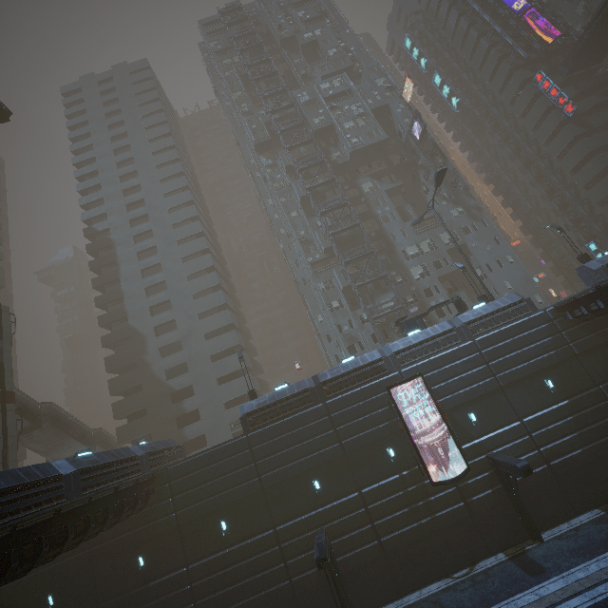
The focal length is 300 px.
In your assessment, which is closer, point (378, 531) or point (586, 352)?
point (378, 531)

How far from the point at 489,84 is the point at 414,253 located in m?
35.9

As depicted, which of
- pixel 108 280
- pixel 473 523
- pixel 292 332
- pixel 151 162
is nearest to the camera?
pixel 473 523

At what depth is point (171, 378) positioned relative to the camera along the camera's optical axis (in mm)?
37750

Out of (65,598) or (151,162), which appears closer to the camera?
(65,598)

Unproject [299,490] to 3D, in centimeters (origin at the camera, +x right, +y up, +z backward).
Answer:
(-29, -1254, -2042)

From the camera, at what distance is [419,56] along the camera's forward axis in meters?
60.7

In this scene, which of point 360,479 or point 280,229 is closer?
point 360,479

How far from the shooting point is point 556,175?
46188mm

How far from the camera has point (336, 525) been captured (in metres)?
19.5

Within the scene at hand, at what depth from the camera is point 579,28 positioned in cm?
5509

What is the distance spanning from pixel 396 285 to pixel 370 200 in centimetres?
1344

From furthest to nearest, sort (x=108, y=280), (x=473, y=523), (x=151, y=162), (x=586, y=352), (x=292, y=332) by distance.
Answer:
(x=292, y=332)
(x=151, y=162)
(x=108, y=280)
(x=586, y=352)
(x=473, y=523)

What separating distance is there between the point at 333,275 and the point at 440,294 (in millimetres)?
13731

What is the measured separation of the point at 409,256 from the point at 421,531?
30819 millimetres

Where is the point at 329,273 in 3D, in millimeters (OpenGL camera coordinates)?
(3372, 4135, -40719)

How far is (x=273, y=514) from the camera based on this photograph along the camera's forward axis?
2009cm

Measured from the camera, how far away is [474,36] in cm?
5034

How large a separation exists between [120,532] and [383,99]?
5817 cm

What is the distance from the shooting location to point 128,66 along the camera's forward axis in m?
57.3

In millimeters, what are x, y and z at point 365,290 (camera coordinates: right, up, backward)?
(8157, 1834, -40469)

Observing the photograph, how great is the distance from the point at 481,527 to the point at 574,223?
48703 mm

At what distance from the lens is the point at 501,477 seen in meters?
19.1
